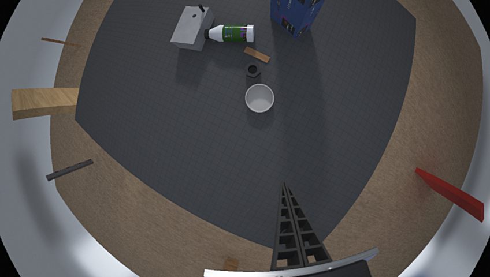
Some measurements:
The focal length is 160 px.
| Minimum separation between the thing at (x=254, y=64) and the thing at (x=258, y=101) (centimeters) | 2 |
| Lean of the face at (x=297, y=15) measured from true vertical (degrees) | 0 |
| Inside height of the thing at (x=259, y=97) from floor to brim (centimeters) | 2 |
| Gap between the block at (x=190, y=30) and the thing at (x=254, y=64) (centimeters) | 15 |
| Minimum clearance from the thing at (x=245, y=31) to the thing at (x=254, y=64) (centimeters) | 6 |
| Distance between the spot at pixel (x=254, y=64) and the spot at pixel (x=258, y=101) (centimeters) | 10 |
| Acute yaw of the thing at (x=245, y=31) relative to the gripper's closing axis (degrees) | 5 |
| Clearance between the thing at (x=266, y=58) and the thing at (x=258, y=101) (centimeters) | 7 |
